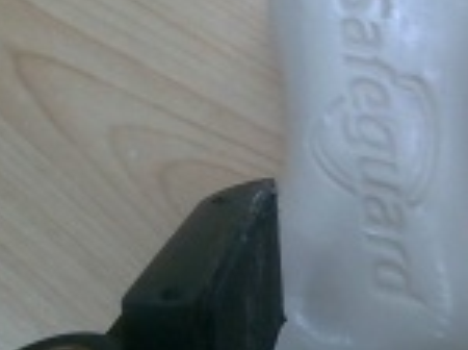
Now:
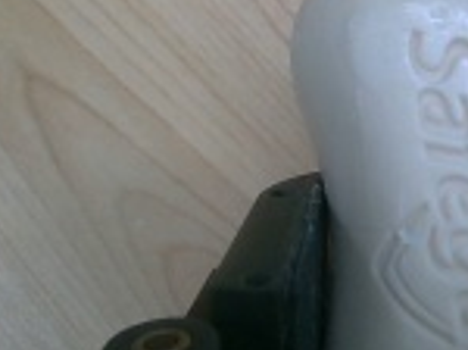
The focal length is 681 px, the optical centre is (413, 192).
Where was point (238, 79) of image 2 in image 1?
[189, 5]
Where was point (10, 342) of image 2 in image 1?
[47, 285]
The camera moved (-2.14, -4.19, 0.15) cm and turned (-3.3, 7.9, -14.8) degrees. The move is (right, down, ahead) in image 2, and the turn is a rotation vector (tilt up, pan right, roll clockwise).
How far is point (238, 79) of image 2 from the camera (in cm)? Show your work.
Same point in image 1: (189, 5)
Lens distortion: small
Without the rotation = (189, 5) rotated by (3.3, -7.9, 14.8) degrees = (141, -117)
Parallax in y = -117 − 79 = -196 px
Pixels from centre = -117 − 192 = -309 px
Depth = (focal length × move down − pixels from centre × move ahead) / parallax = (681 × (-4.19) − (-309) × 0.15) / (-196) = (-2853.39 − (-46.35)) / (-196) = -2807.04 / (-196) = 14.3 cm
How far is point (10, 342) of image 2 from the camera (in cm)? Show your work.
Same point in image 1: (47, 285)
Lens distortion: small
Without the rotation = (47, 285) rotated by (3.3, -7.9, 14.8) degrees = (-91, 135)
Parallax in y = 135 − 342 = -207 px
Pixels from centre = 135 − 192 = -57 px
Depth = (focal length × move down − pixels from centre × move ahead) / parallax = (681 × (-4.19) − (-57) × 0.15) / (-207) = (-2853.39 − (-8.55)) / (-207) = -2844.84 / (-207) = 13.7 cm
